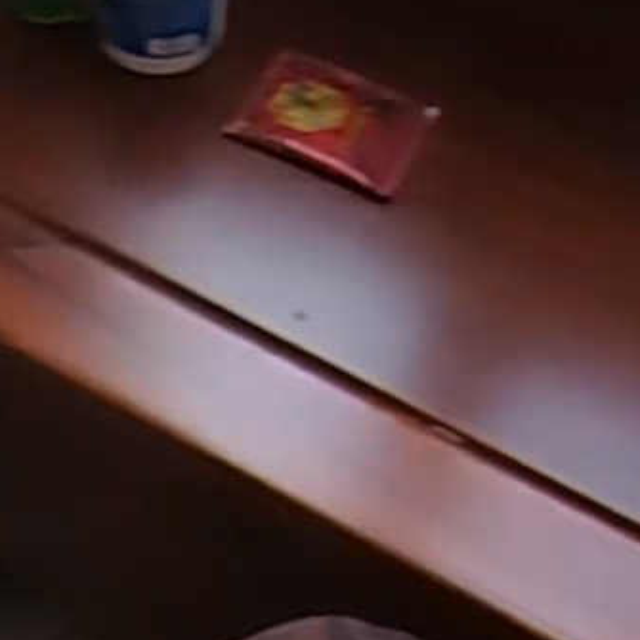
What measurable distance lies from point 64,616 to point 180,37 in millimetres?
449

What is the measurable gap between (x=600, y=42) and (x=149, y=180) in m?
0.280

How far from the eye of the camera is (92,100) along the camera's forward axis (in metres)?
0.666

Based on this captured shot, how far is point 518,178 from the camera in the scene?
77.8 centimetres

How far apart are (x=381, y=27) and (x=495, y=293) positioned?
18.9 centimetres

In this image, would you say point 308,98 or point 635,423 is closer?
point 308,98

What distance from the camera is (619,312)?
2.522 feet

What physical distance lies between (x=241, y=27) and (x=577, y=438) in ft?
1.115

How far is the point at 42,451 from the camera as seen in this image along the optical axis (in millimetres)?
865

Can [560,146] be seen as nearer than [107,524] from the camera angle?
Yes

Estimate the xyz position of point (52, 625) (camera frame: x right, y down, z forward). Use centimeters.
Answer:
(-19.7, 22.5, 85.8)

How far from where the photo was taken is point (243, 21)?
751mm

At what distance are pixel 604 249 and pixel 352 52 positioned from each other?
0.201m

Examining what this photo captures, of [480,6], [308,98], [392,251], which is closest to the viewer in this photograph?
[308,98]

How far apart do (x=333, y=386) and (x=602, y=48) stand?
1.019 ft

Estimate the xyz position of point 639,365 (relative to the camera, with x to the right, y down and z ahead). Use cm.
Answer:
(20.1, 2.9, 76.4)

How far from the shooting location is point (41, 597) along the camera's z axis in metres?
0.860

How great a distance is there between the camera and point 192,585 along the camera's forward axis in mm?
836

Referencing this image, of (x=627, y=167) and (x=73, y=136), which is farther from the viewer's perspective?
(x=627, y=167)

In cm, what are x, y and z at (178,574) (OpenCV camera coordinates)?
(-10.1, 18.2, 84.0)

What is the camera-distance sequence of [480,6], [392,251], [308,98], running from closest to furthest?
1. [308,98]
2. [480,6]
3. [392,251]

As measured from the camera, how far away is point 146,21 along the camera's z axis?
604 millimetres

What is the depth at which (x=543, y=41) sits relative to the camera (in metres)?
0.742
